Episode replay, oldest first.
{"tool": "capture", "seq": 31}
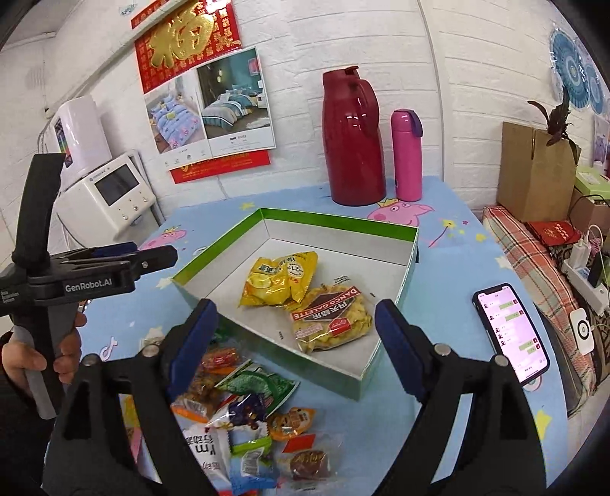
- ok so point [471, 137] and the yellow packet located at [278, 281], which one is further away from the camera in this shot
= point [471, 137]
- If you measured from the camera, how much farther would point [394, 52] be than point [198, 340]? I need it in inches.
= 12.2
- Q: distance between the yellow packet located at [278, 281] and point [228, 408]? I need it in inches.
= 6.6
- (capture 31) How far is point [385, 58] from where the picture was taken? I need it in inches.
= 16.2
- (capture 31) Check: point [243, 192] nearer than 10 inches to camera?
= No.
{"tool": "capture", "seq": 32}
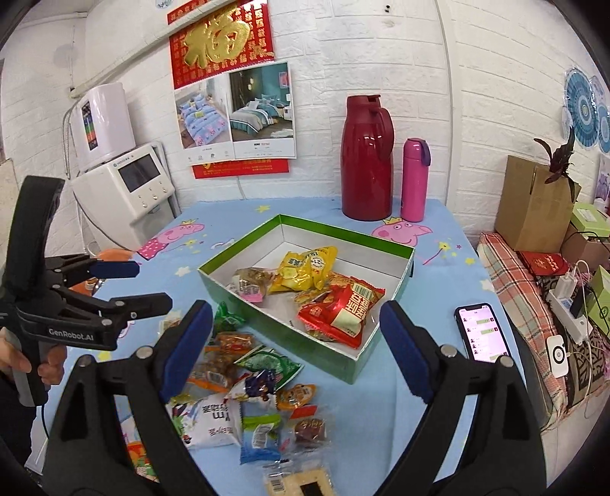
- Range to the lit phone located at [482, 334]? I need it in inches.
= 9.1
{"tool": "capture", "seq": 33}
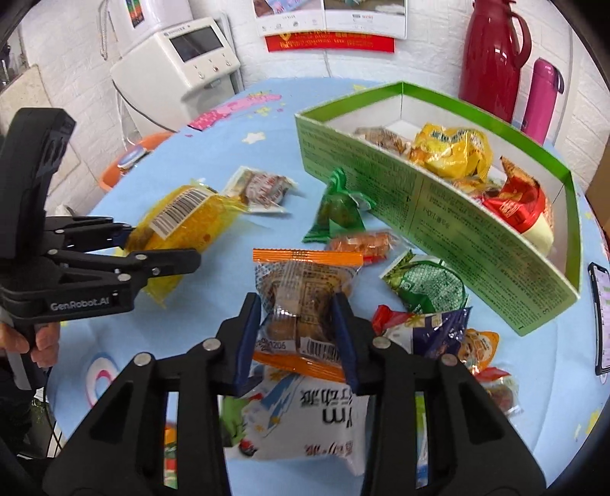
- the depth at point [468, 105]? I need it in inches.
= 8.1
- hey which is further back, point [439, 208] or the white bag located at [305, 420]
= point [439, 208]
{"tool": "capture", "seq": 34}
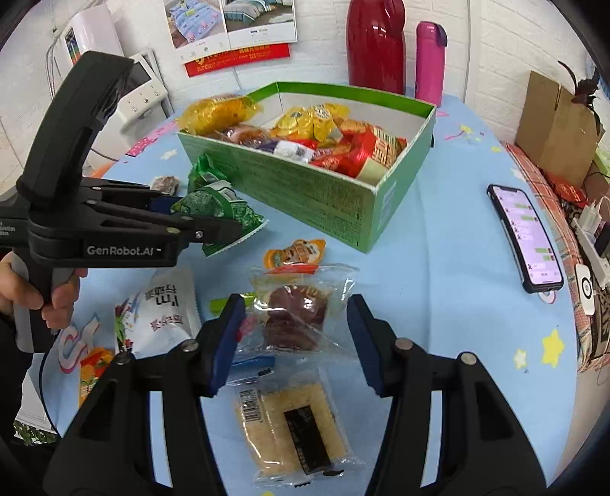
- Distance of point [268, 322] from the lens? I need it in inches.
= 4.3
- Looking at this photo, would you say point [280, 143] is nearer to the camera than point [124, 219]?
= No.
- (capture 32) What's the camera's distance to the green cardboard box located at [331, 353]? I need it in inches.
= 8.5
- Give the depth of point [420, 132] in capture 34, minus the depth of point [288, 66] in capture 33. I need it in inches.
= -14.6
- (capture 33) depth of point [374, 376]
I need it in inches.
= 2.5
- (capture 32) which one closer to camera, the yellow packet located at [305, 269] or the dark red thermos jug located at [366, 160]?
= yellow packet
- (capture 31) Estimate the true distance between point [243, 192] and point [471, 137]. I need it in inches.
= 27.6
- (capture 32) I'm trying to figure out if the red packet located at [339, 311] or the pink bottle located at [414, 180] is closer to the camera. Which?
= red packet
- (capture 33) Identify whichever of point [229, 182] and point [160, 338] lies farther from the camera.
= point [229, 182]
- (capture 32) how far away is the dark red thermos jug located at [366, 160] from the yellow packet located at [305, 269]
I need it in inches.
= 11.7
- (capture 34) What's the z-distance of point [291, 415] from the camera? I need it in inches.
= 4.5
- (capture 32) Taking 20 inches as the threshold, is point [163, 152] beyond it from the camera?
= Yes.
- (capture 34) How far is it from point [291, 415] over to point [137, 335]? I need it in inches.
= 4.9
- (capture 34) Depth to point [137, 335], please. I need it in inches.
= 5.5
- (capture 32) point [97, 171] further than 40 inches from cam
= No.
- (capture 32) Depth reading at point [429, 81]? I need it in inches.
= 17.3
